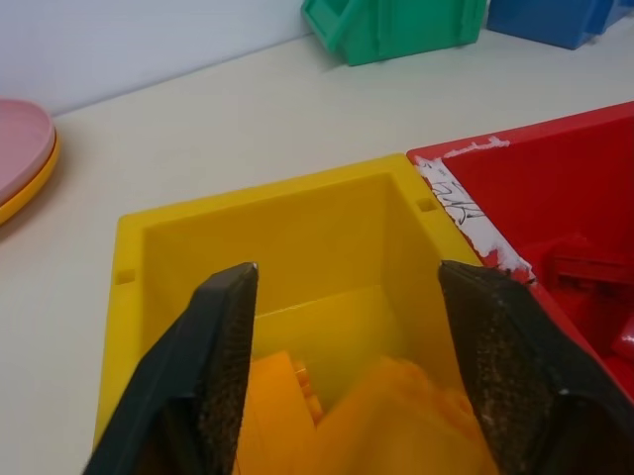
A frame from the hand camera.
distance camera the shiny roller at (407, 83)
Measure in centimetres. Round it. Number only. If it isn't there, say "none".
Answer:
none
Along the viewing direction, how far away is point (263, 235) (centimetres)? Round it. Number only.
Answer:
17
How far is point (457, 257) from me, looking through this camera (centimetres)? Round it. Number only.
Answer:
13
Depth reading at the orange-yellow block at (396, 417) (centimetres)? Round it. Number only. If it isn't there, say "none".
Answer:
13
